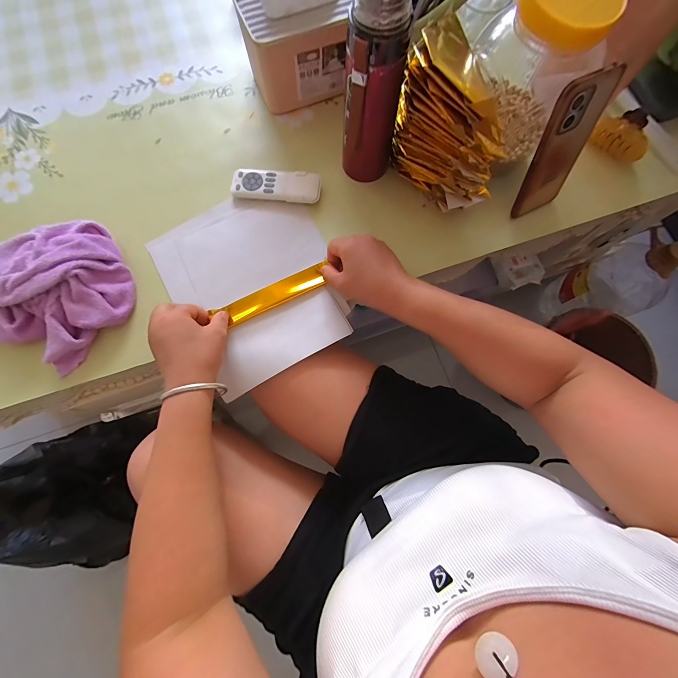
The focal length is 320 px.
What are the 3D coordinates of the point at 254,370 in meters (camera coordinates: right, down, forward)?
(-0.106, 0.040, 0.399)

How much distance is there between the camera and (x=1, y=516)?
690 mm

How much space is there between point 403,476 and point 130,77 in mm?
745

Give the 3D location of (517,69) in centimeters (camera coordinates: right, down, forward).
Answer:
(26.2, -39.5, 46.7)

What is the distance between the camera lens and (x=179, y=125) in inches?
19.73

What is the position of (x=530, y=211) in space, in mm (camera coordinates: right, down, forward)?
(279, -186, 466)

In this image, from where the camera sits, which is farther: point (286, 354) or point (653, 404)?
point (286, 354)

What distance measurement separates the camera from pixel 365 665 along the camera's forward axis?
23.4cm

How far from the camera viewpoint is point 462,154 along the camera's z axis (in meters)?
0.378

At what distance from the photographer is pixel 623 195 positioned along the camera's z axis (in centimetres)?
47.9

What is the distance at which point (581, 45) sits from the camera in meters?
0.316

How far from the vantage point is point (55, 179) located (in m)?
0.476

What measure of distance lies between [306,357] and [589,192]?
1.578ft

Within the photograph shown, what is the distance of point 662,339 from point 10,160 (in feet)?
5.399

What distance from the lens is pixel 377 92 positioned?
1.141 feet

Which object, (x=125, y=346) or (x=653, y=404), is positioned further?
(x=125, y=346)

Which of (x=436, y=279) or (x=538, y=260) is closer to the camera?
(x=436, y=279)

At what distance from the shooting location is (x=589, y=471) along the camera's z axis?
273 millimetres

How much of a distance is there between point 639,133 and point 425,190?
12.45 inches

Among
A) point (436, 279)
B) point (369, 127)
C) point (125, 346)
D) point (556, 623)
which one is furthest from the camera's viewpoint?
point (436, 279)

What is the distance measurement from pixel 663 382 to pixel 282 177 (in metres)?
1.335

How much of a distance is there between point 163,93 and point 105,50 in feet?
0.461

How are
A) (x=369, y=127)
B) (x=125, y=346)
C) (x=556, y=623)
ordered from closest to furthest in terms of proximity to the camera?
(x=556, y=623) → (x=369, y=127) → (x=125, y=346)
